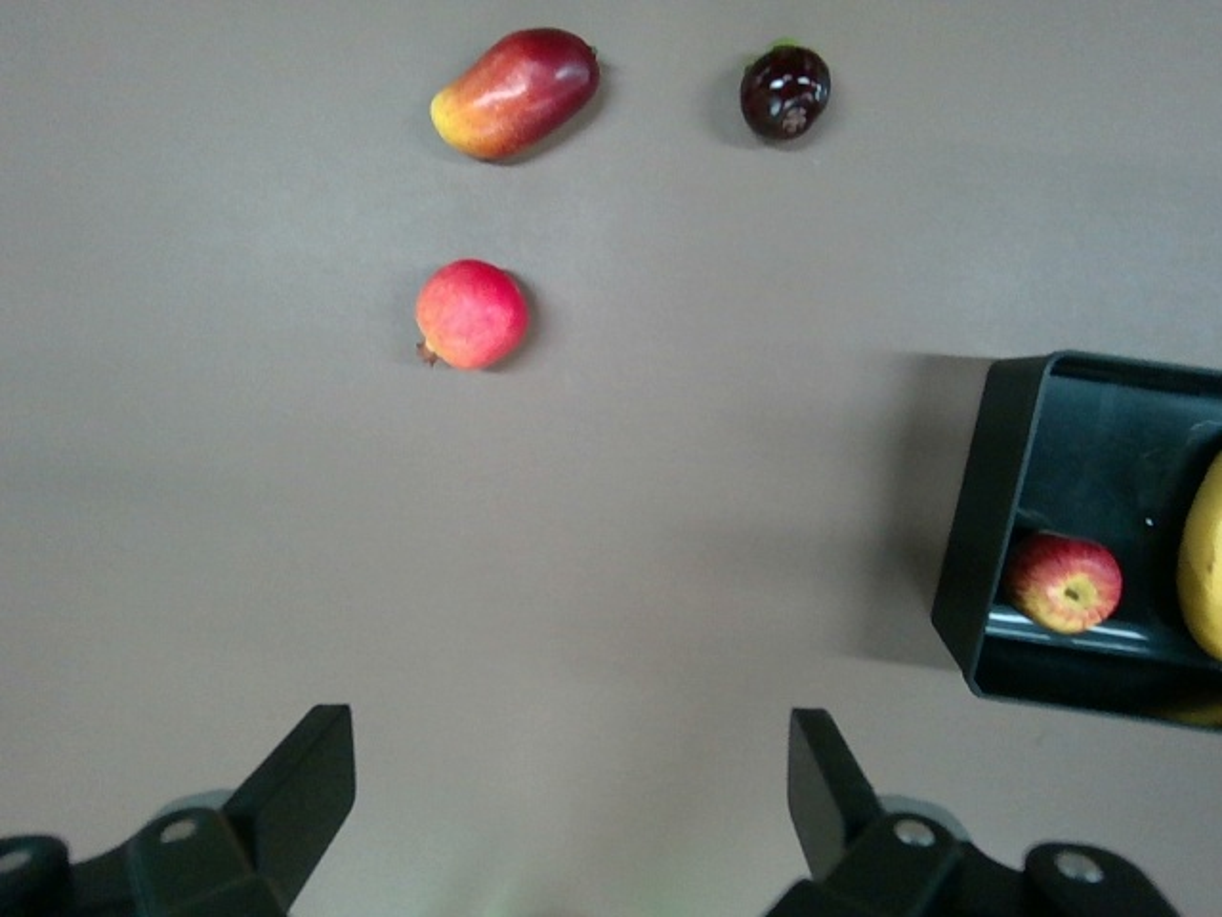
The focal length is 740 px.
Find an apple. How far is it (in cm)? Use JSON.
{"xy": [1068, 583], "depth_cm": 52.7}
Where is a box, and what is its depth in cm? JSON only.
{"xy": [984, 514], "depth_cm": 52.5}
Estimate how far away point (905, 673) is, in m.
0.615
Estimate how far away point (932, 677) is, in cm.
61.5
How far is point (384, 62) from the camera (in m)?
0.547
